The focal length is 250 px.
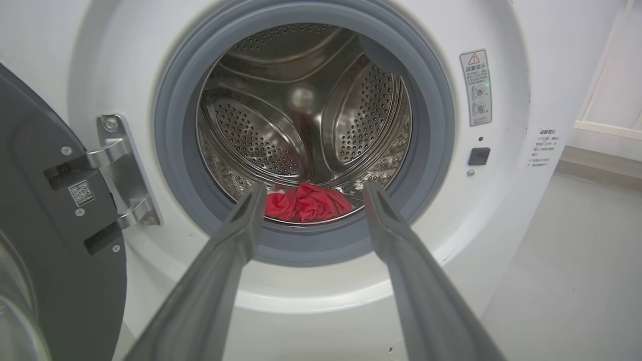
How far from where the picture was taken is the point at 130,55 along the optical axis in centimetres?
22.8

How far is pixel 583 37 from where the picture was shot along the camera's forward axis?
22.2 centimetres

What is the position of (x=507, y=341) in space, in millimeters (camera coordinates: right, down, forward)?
(433, 382, 541)

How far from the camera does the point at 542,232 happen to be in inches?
33.31

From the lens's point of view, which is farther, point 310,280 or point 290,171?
point 290,171

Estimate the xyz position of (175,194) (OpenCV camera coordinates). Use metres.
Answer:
(-0.174, 0.024, 0.297)

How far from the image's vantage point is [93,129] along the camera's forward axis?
0.820 feet

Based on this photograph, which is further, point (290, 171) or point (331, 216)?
point (290, 171)

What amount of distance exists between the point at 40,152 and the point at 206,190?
0.17m

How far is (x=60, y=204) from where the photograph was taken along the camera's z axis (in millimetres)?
206

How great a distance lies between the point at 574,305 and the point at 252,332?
806 millimetres

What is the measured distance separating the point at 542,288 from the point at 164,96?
3.157ft

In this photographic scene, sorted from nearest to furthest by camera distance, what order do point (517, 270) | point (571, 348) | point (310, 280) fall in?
1. point (310, 280)
2. point (571, 348)
3. point (517, 270)

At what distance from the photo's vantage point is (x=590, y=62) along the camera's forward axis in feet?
0.77

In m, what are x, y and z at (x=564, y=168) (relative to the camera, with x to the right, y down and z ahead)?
(1.246, -0.032, 1.199)

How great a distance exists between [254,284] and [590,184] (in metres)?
1.58

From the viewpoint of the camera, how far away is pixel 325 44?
22.44 inches

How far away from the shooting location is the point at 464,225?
1.119ft

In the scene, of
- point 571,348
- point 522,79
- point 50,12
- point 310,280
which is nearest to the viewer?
point 50,12

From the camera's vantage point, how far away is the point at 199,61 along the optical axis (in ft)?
0.76

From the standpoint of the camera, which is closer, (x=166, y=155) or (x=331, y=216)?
(x=166, y=155)

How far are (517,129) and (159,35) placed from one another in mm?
382

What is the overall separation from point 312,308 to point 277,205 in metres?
0.17
